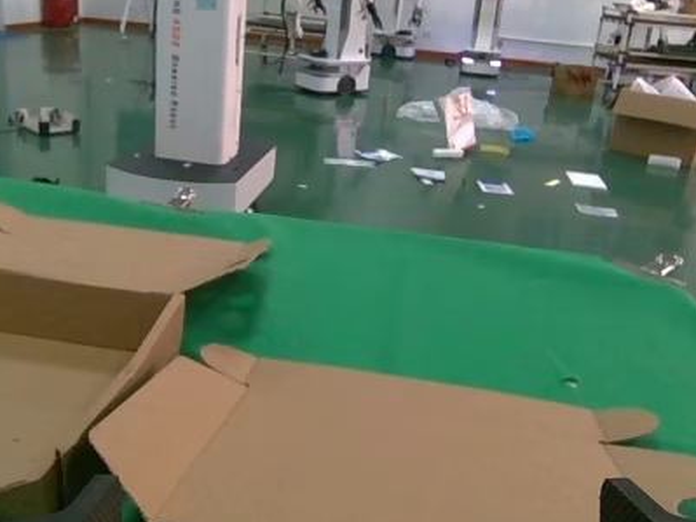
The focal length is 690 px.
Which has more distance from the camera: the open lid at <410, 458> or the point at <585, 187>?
the point at <585, 187>
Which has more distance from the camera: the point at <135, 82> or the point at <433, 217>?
the point at <135, 82>
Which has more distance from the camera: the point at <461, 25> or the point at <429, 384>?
the point at <461, 25>
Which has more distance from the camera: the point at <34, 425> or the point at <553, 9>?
the point at <553, 9>
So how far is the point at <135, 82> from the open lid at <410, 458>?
5.47 meters
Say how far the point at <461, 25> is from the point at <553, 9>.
0.88 meters
